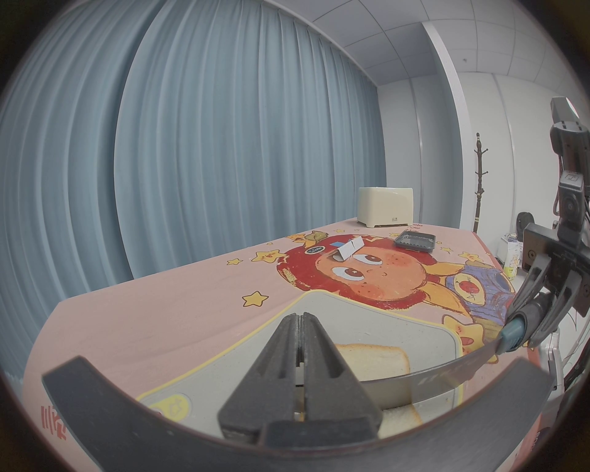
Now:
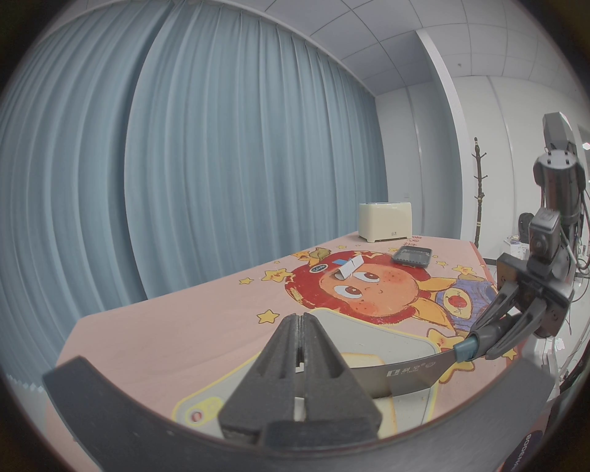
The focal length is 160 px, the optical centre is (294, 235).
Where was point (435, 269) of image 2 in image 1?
[441, 254]
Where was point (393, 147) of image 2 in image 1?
[393, 138]
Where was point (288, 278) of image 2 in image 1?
[280, 259]
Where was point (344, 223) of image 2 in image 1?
[342, 211]
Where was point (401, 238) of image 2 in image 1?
[401, 225]
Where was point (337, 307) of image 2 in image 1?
[337, 290]
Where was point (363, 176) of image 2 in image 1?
[362, 165]
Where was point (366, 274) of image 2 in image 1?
[367, 256]
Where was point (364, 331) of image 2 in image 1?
[370, 317]
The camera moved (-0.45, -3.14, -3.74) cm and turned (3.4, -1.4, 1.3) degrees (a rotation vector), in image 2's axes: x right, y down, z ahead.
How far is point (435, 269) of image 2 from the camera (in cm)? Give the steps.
Match in image 1: (441, 254)
Lens distortion: too large to triangulate
Depth ≈ 31.8 cm
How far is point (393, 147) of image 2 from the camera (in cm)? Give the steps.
Match in image 1: (393, 138)
Lens distortion: too large to triangulate
Depth ≈ 224.3 cm
